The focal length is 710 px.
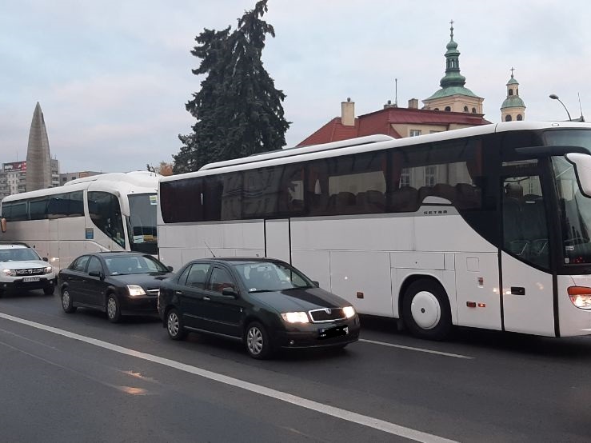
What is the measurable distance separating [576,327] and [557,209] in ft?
5.43

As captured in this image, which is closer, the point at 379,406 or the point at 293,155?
the point at 379,406

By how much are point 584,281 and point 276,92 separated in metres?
34.2

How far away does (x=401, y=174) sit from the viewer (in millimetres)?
12455

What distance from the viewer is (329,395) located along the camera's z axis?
8027mm

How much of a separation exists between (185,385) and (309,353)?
108 inches

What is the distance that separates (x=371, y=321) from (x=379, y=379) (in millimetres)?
5798

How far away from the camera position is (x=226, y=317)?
35.4ft

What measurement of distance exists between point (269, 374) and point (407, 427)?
2.87m

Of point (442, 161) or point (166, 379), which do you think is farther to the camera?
point (442, 161)

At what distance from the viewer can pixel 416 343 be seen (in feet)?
38.8

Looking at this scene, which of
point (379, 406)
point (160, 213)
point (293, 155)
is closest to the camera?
point (379, 406)

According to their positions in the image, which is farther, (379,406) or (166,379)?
(166,379)

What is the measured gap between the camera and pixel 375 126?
71.4 m

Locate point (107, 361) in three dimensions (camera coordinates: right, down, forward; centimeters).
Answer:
(-274, 204, 1014)

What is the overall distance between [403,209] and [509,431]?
619 cm

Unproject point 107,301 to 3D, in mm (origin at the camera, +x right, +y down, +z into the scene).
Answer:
(-3979, 1705, 14703)

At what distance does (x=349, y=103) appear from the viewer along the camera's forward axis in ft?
238

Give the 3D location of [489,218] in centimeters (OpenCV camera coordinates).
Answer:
(293, -4, 1109)

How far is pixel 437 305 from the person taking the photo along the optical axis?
11.9m

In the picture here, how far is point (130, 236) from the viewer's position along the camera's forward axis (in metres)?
23.8

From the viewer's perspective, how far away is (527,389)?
27.9 feet

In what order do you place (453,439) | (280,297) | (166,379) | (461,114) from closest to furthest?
(453,439) < (166,379) < (280,297) < (461,114)
